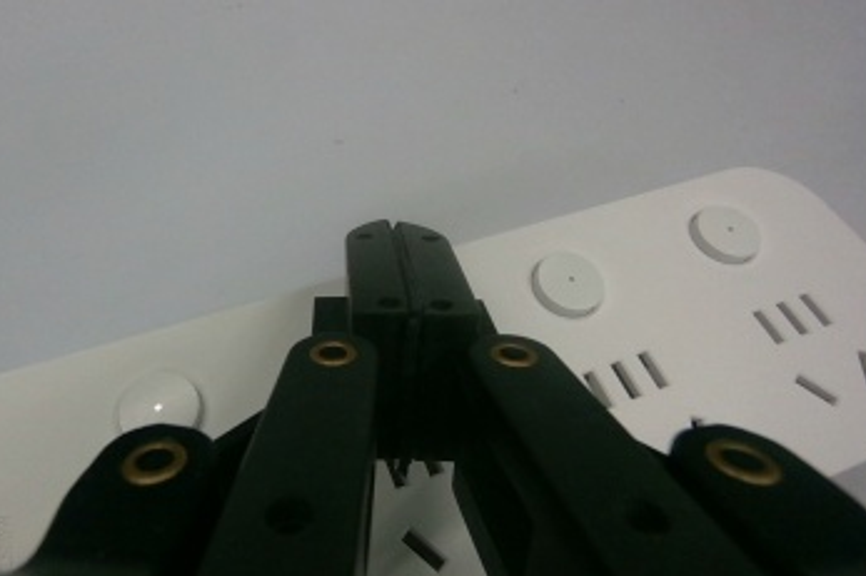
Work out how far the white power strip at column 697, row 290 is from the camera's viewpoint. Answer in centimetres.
About 11.7 centimetres
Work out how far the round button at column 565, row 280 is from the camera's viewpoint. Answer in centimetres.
About 11.4 centimetres
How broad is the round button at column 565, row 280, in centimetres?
About 1.4 centimetres
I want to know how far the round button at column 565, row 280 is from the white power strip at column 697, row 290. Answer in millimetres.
About 30 millimetres
